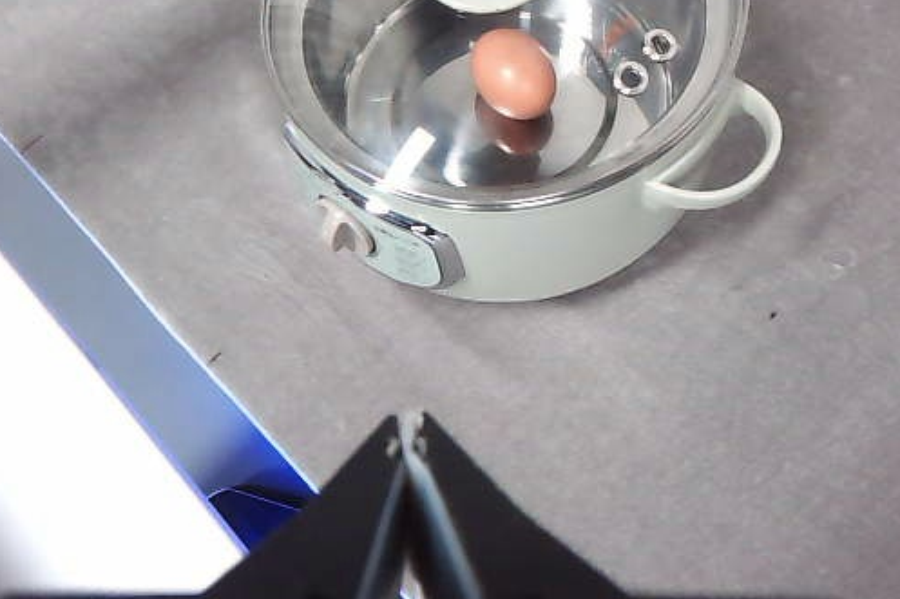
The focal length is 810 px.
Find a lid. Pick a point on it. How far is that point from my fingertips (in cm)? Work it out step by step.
Where the fingertips would meet: pixel (408, 435), depth ≈ 13.4 cm
Lid: pixel (361, 9), depth ≈ 50.3 cm
Forward = object depth - fingertip depth = 50.3 - 13.4 = 36.9 cm
Right of the fingertips ≈ -2.9 cm
Down from the fingertips ≈ -19.1 cm
Total distance = √(forward² + right² + down²) = √(36.9² + (-2.9)² + (-19.1)²) = 41.7 cm
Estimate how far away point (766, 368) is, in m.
0.457
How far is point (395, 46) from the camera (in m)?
0.528
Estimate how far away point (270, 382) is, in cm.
49.1
